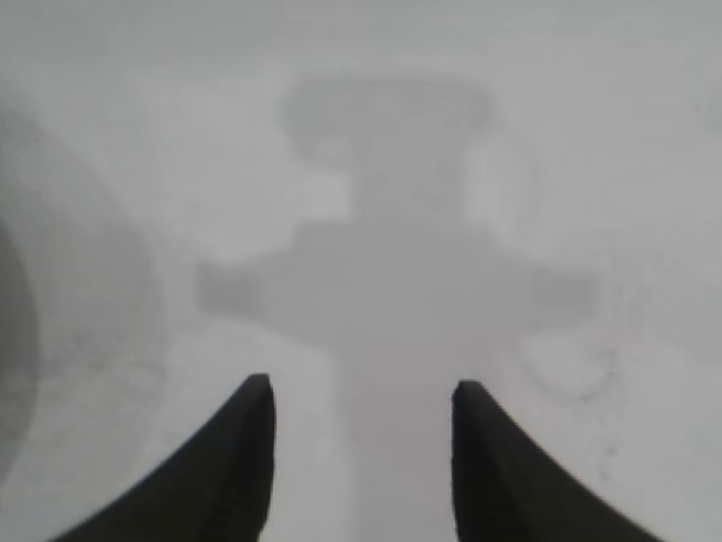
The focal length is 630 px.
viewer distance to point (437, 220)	303 millimetres
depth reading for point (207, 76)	303 millimetres
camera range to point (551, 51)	292 millimetres
